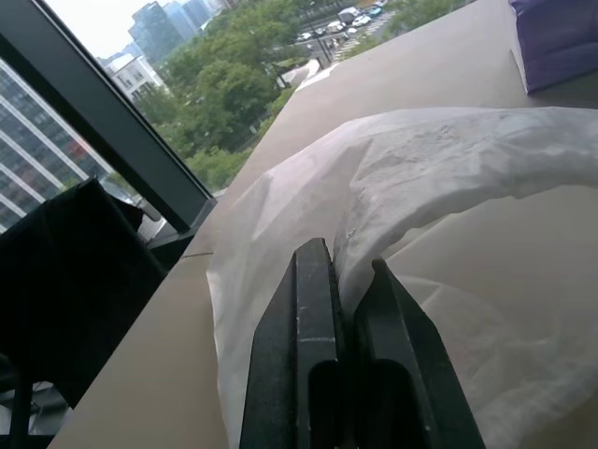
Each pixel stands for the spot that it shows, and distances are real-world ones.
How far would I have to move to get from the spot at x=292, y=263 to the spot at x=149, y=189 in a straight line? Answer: roughly 85.6 centimeters
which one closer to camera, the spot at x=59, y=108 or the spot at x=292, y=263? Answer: the spot at x=292, y=263
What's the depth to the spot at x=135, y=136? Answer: roughly 84.3 centimeters
